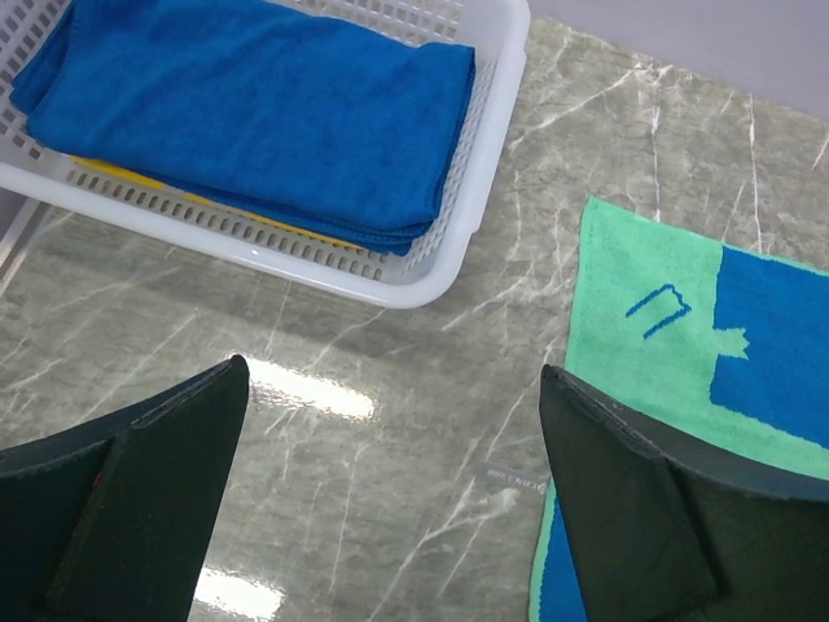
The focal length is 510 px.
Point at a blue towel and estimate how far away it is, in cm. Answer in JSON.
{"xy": [317, 123], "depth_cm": 35.8}
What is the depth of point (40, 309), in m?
0.361
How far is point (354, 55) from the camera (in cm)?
37.6
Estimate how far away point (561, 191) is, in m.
0.441
